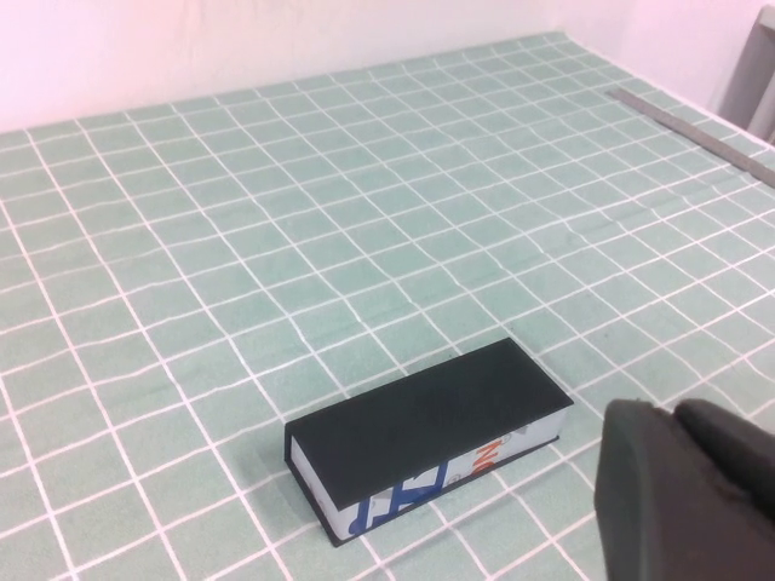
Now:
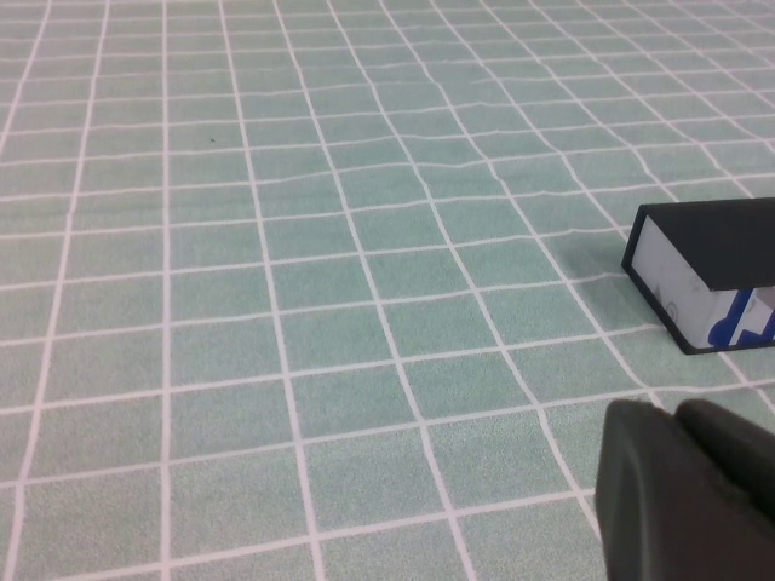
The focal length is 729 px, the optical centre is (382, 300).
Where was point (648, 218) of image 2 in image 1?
[293, 438]
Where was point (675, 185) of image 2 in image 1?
[325, 351]
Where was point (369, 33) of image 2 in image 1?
[30, 203]
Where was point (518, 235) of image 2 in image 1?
[196, 449]
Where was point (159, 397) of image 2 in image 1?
out of view
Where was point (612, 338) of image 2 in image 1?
[278, 549]
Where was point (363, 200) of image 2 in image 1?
[47, 443]
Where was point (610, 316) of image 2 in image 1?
[276, 523]
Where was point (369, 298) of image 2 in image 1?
[64, 569]
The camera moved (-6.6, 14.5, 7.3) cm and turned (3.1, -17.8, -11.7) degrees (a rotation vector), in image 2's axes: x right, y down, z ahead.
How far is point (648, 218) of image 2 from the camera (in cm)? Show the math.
Match in image 1: (293, 438)
Lens distortion: small
Without the rotation = (293, 438) rotated by (-3.1, 17.8, 11.7) degrees = (489, 482)
Parallax in y = 482 - 218 = 264 px
Pixels from centre = 482 - 300 = 182 px
Depth = (focal length * move down - pixels from centre * move ahead) / parallax = (729 * 14.5 - 182 * 7.3) / 264 = (10570.5 - 1328.6) / 264 = 9241.9 / 264 = 35.0 cm
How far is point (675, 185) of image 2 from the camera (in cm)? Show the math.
Match in image 1: (325, 351)
Lens distortion: small
Without the rotation = (325, 351) rotated by (-3.1, 17.8, 11.7) degrees = (540, 403)
Parallax in y = 403 - 185 = 218 px
Pixels from centre = 403 - 300 = 103 px
Depth = (focal length * move down - pixels from centre * move ahead) / parallax = (729 * 14.5 - 103 * 7.3) / 218 = (10570.5 - 751.9) / 218 = 9818.6 / 218 = 45.0 cm
